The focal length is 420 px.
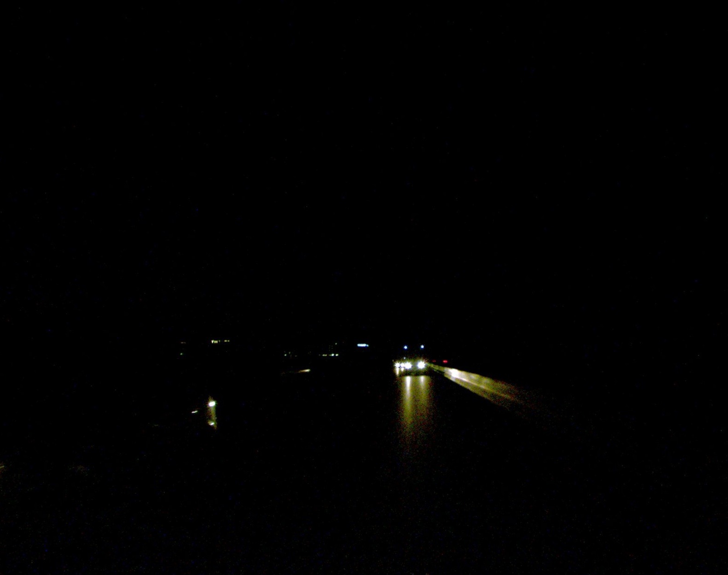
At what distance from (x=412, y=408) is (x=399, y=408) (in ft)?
1.66

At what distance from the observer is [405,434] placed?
8.97m

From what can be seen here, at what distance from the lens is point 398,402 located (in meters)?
16.0

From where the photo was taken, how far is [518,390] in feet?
35.1

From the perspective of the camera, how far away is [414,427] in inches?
391

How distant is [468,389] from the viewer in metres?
19.8

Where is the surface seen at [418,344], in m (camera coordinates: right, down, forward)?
(6.18, 6.13, 46.44)

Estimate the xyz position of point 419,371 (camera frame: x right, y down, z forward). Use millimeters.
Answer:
(6000, 8831, 44269)

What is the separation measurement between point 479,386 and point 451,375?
1436 centimetres

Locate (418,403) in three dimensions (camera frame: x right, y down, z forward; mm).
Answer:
(2074, 4292, 15407)

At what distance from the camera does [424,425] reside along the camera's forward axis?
10.1 meters

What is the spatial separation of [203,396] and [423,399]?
11277 millimetres

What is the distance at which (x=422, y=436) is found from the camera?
8.59 metres

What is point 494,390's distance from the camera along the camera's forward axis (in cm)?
1397

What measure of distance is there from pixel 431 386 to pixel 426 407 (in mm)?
10258

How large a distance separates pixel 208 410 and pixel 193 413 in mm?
406

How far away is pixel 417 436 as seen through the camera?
28.1ft

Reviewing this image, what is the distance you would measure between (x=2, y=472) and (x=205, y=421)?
2.91 meters
